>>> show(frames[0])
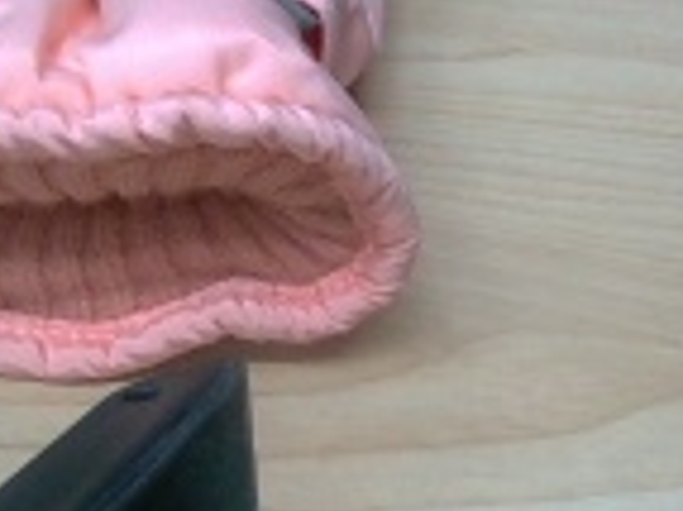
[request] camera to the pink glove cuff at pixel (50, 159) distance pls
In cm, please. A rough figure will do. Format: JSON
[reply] {"estimate_cm": 14}
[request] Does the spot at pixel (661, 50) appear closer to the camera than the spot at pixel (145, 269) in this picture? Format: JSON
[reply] {"estimate": false}
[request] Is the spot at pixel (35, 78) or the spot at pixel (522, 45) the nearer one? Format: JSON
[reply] {"estimate": "spot at pixel (35, 78)"}
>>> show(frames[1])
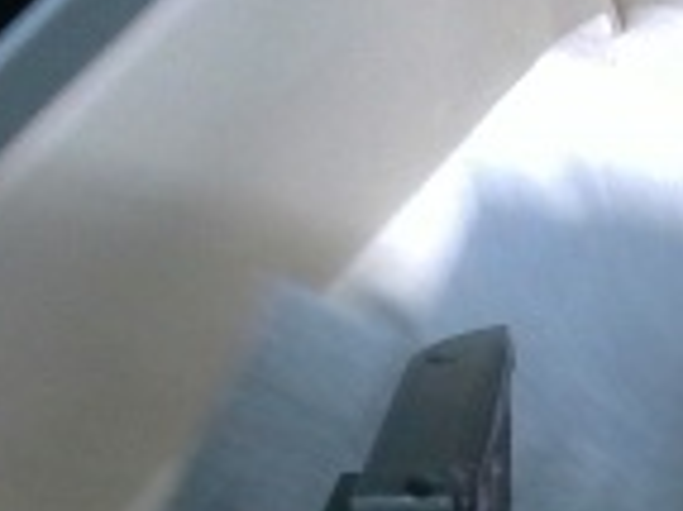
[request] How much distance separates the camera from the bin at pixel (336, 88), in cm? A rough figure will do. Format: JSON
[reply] {"estimate_cm": 22}
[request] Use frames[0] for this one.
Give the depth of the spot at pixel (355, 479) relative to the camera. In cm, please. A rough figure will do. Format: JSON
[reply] {"estimate_cm": 15}
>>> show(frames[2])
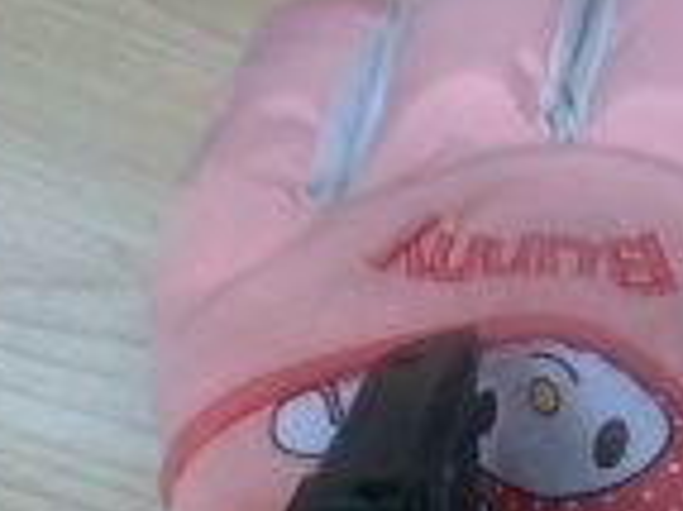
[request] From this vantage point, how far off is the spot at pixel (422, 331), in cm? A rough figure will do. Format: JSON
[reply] {"estimate_cm": 10}
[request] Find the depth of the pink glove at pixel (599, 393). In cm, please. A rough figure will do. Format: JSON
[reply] {"estimate_cm": 9}
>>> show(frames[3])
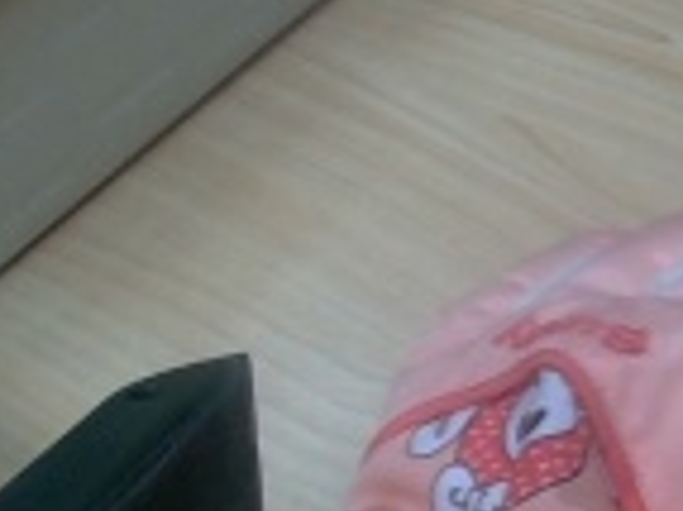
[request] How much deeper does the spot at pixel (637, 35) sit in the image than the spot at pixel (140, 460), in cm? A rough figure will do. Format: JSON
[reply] {"estimate_cm": 26}
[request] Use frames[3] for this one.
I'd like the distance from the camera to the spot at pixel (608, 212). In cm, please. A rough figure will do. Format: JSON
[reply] {"estimate_cm": 29}
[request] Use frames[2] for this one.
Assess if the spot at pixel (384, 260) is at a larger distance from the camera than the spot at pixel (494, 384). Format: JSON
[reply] {"estimate": true}
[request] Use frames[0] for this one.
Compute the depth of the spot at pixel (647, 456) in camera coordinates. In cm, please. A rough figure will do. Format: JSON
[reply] {"estimate_cm": 15}
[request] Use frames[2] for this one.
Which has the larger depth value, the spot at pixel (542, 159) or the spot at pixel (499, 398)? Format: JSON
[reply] {"estimate": "spot at pixel (542, 159)"}
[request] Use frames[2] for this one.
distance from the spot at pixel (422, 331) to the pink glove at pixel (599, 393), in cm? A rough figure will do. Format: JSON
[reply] {"estimate_cm": 2}
